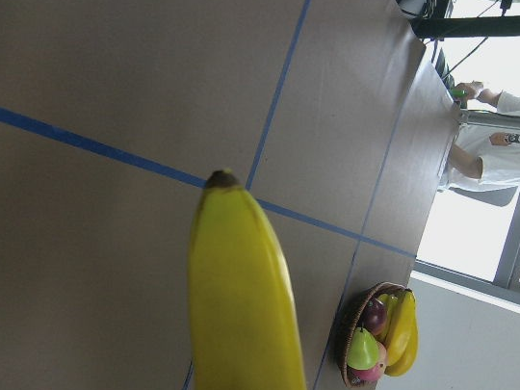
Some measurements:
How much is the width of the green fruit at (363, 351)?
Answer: 5.9 cm
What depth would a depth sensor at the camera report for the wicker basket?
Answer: 87.9 cm
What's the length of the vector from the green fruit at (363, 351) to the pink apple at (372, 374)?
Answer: 9.0 cm
